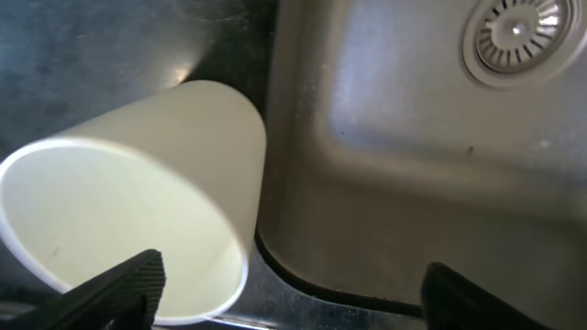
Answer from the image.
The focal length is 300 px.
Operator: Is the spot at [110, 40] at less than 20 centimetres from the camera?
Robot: Yes.
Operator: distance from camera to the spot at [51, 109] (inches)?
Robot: 6.5 inches.
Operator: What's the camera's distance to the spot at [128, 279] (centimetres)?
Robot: 7.8 centimetres.
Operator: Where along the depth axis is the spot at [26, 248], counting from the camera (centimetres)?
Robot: 10.0 centimetres.
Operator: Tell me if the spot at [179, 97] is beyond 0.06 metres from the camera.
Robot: Yes.
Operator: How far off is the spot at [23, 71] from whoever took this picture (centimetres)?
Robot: 15.5 centimetres.
